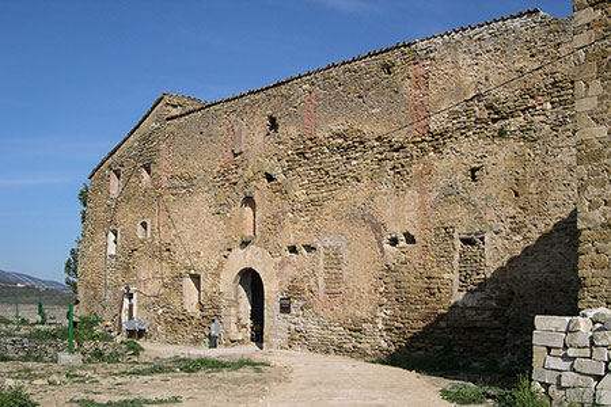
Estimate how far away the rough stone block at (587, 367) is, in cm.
667.6
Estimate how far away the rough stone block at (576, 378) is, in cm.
675.0
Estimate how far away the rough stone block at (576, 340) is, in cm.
679.1
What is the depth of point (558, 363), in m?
6.94
